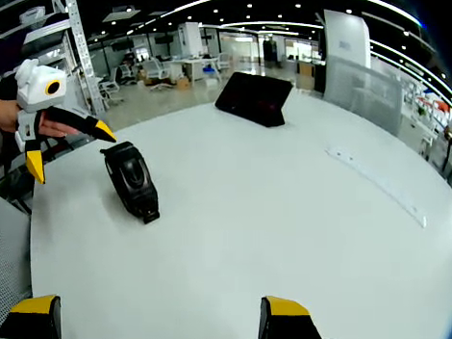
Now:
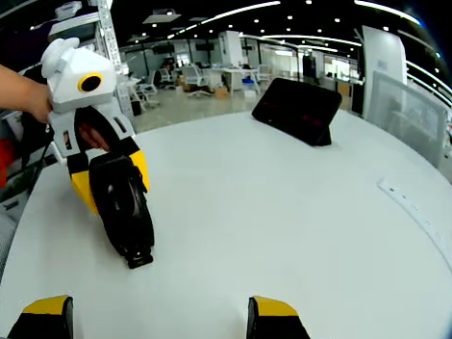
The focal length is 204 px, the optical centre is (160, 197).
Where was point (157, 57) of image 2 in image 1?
[116, 53]
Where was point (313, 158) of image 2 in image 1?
[271, 139]
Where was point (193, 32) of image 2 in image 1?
[152, 26]
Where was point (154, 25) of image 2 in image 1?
[113, 23]
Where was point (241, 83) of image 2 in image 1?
[202, 72]
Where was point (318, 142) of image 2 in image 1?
[273, 123]
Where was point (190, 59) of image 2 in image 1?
[150, 53]
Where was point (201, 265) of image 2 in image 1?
[194, 213]
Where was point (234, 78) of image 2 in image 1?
[194, 68]
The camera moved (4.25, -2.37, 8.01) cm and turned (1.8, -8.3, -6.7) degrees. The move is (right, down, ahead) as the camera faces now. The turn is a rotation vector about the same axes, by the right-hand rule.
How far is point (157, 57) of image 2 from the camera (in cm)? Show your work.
Match in image 1: (116, 53)
Lens distortion: too large to triangulate
Depth by eye ≈ 466.3 cm
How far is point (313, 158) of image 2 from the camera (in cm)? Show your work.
Match in image 1: (271, 139)
Lens distortion: too large to triangulate
Depth by eye ≈ 27.8 cm
